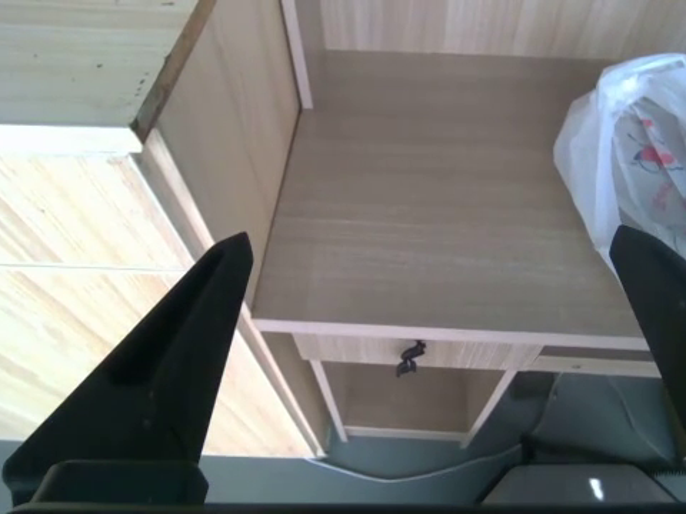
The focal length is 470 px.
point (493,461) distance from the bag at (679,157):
727 mm.
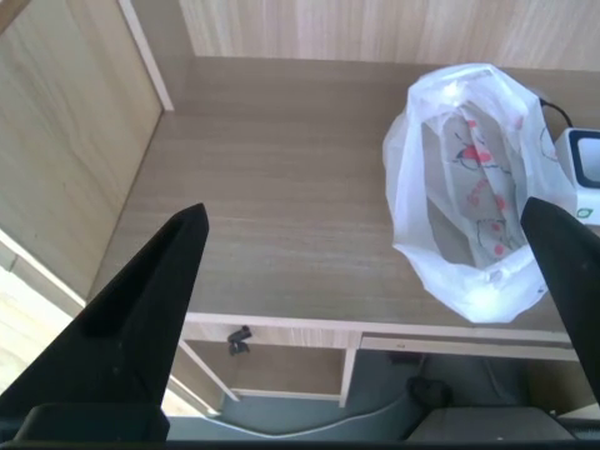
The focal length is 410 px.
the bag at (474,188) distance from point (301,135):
246 mm.
